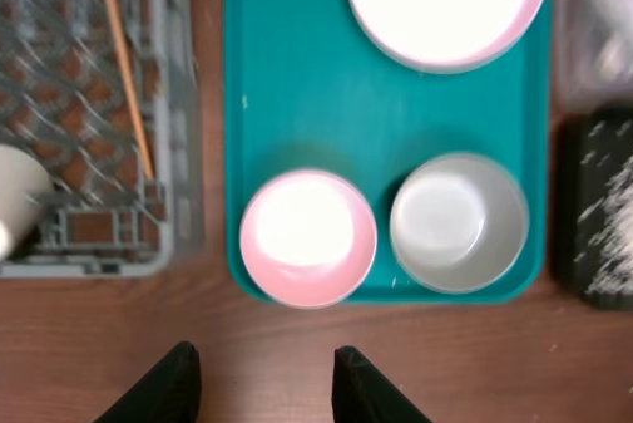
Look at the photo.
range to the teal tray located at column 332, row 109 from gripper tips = 338 mm
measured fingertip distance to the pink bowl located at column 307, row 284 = 285 mm
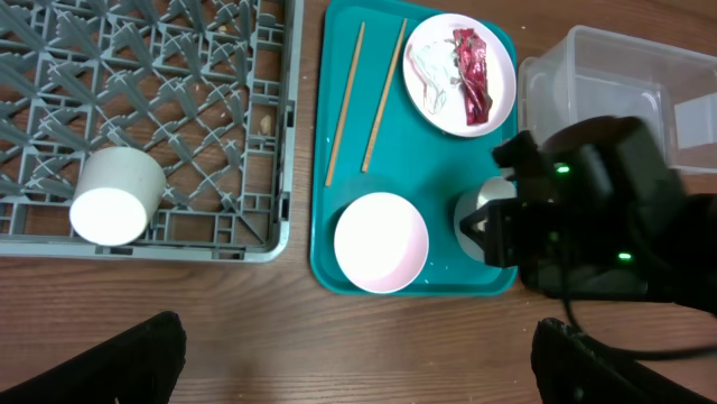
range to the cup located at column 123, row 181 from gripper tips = 310 mm
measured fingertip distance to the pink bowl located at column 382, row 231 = 370 mm
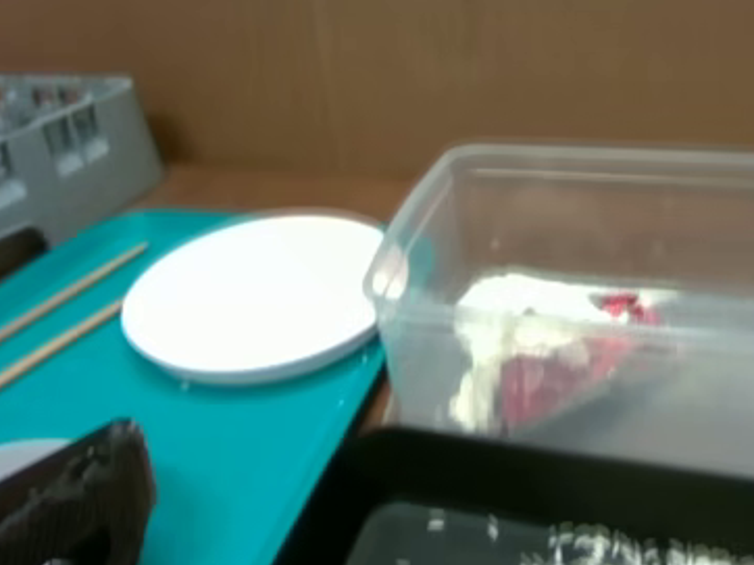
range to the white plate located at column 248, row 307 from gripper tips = 394 mm
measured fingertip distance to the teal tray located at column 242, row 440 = 302 mm
